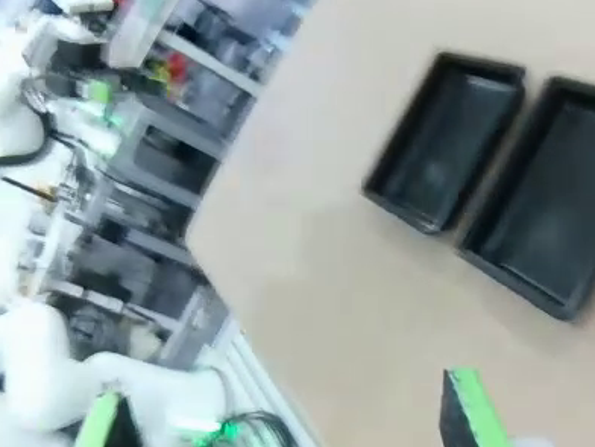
Find which of the spot at pixel 175,137 and the spot at pixel 53,66 lies farther from the camera.
Answer:
The spot at pixel 175,137
I want to know how far the spot at pixel 178,131 is from the camera.
Answer:
2.48 m
The spot at pixel 404,310 — depth?
Answer:
0.54 m
Between the spot at pixel 178,131 and the spot at pixel 53,66, how far is it?
Answer:
1.80 m
Would you say the spot at pixel 114,228 sits under 5 m away from the camera? Return a boolean.
Answer:
True
Distance, the spot at pixel 404,310 to the spot at pixel 114,228?
Answer:
2.22 m
Camera-to-spot at pixel 5,239 range?
Answer:
2.36 m
